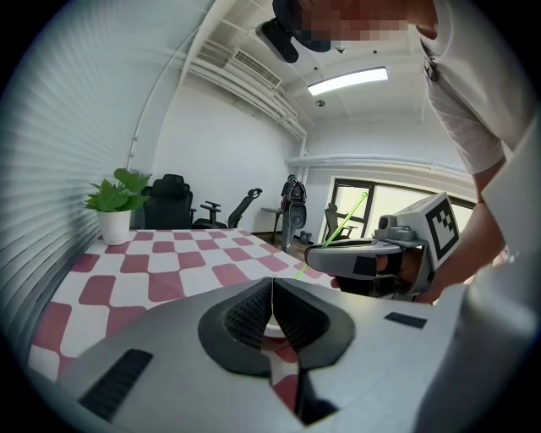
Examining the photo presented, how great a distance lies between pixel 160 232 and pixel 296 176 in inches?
132.84

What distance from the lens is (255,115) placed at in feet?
7.41

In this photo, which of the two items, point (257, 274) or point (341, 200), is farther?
point (341, 200)

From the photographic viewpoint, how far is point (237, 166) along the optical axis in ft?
7.54

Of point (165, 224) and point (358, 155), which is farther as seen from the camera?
point (358, 155)

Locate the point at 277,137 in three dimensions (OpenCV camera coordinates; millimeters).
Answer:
(167, -1887, 2773)

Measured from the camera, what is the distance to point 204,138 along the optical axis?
1.76 meters

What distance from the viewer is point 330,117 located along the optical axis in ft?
8.18

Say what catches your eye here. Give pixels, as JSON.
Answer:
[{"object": "potted plant", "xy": [114, 212]}]

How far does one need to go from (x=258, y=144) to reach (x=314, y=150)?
1.41 metres

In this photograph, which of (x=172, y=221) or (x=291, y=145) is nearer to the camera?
(x=172, y=221)

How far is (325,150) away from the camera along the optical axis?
267.5 cm

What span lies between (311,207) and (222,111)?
2816mm

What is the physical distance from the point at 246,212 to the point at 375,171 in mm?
2839

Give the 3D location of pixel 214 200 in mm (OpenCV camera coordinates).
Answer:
(-993, -272, 2138)

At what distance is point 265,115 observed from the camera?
239.9 centimetres

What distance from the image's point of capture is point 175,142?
4.869ft

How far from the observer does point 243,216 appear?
8.588 ft
